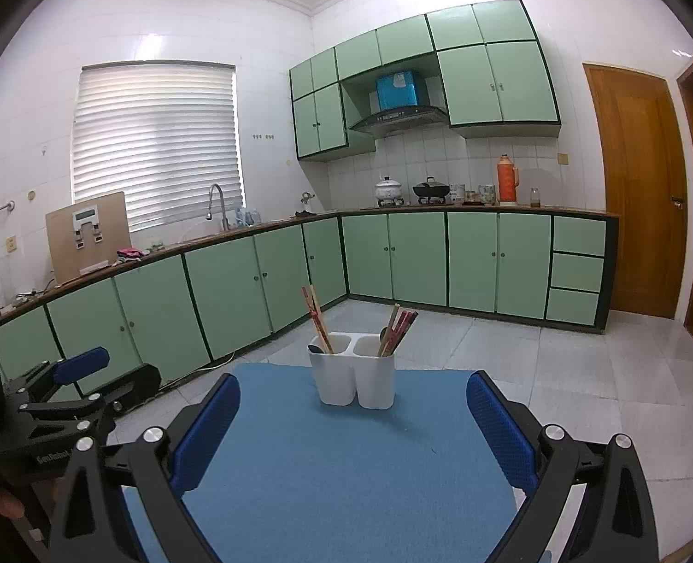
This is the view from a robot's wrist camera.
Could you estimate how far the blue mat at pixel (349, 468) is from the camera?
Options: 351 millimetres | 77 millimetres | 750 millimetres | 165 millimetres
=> 351 millimetres
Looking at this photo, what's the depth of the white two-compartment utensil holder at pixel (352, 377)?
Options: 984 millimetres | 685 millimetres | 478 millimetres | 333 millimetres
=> 478 millimetres
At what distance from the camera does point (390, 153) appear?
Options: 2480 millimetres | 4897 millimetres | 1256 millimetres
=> 2480 millimetres
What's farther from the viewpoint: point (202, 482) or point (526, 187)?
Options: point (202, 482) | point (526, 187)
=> point (526, 187)
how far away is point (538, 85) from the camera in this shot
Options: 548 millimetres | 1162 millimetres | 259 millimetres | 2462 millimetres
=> 1162 millimetres
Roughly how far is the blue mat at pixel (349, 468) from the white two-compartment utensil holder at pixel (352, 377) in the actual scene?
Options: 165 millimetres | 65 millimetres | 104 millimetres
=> 165 millimetres
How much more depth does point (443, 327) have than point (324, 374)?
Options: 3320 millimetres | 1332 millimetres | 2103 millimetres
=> 1332 millimetres
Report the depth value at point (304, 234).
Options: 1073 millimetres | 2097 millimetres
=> 2097 millimetres
